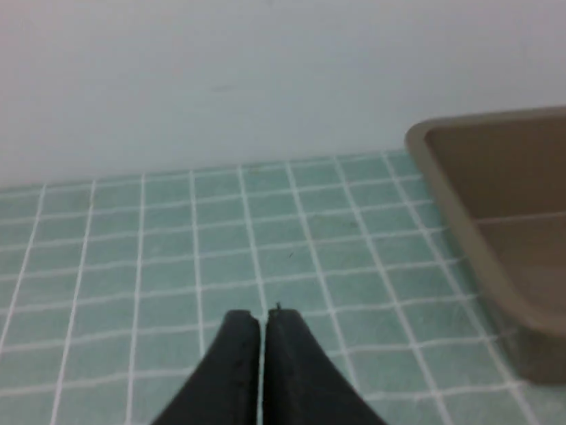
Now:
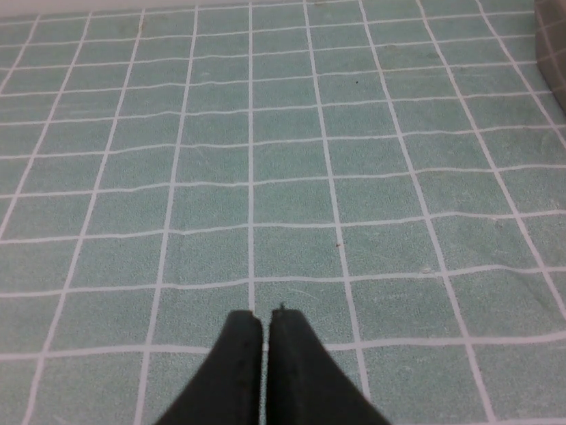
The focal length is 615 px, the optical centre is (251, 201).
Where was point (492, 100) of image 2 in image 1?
[408, 270]
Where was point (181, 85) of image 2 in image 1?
[134, 262]
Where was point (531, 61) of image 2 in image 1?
[438, 229]
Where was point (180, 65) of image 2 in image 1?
[131, 241]
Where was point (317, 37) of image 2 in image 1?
[253, 207]
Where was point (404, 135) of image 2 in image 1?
[336, 311]
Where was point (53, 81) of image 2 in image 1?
[13, 264]
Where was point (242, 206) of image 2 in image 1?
hidden
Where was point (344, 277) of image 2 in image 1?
out of view
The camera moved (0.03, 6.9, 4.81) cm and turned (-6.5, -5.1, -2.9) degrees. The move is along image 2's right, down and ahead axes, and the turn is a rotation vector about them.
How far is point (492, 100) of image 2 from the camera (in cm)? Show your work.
In image 1: (408, 270)
Lens distortion: small
Corrected for the turn = (408, 270) rotated by (6.5, 5.1, 2.9) degrees = (464, 210)
Shift in y = 210 - 100 = 110 px
Pixels from centre = 210 - 201 = 9 px
Depth = (focal length * move down - pixels from centre * move ahead) / shift = (615 * 6.9 - 9 * 4.81) / 110 = (4243.5 - 43.29) / 110 = 4200.21 / 110 = 38.2 cm
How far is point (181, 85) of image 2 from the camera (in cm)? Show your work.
In image 1: (134, 262)
Lens distortion: small
Corrected for the turn = (134, 262) rotated by (6.5, 5.1, 2.9) degrees = (189, 187)
Shift in y = 187 - 85 = 102 px
Pixels from centre = 187 - 201 = -14 px
Depth = (focal length * move down - pixels from centre * move ahead) / shift = (615 * 6.9 - (-14) * 4.81) / 102 = (4243.5 - (-67.34)) / 102 = 4310.84 / 102 = 42.3 cm
